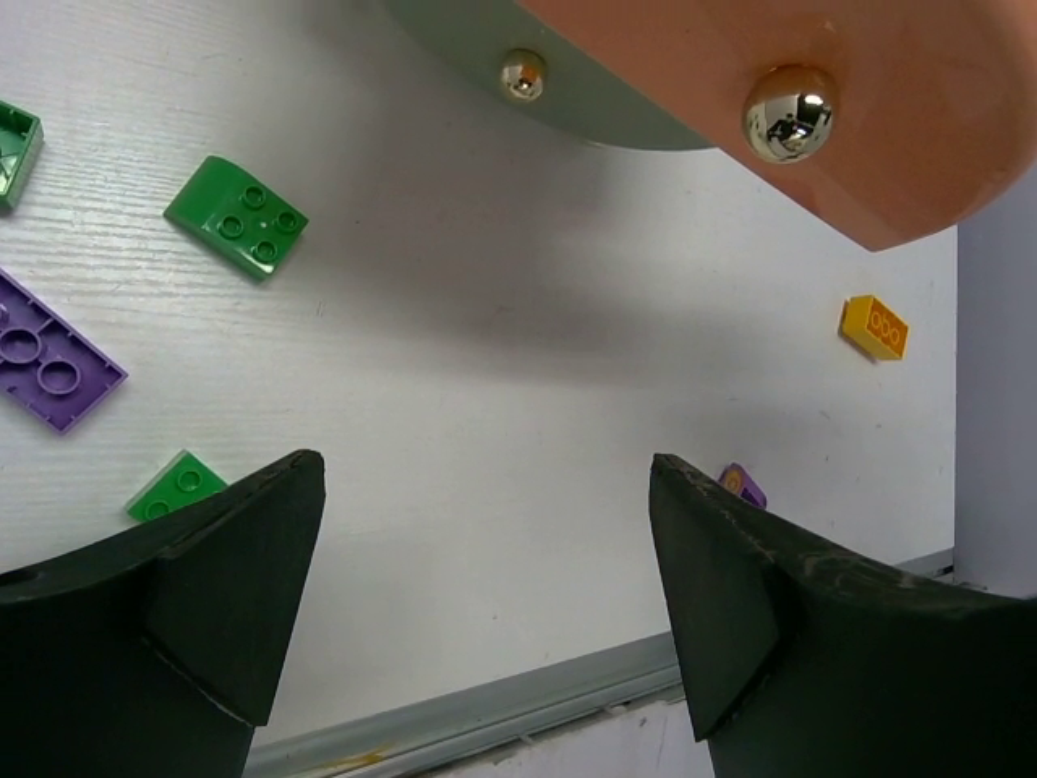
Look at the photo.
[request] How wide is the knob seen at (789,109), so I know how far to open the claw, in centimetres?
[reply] 2.1 centimetres
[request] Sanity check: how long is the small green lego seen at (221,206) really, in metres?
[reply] 0.048 metres
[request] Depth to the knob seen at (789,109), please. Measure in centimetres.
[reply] 15.3 centimetres
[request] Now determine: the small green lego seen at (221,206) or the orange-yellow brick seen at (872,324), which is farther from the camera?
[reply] the orange-yellow brick
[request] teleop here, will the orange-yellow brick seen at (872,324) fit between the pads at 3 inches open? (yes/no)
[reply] yes
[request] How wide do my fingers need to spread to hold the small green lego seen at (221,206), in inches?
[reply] 1.3 inches
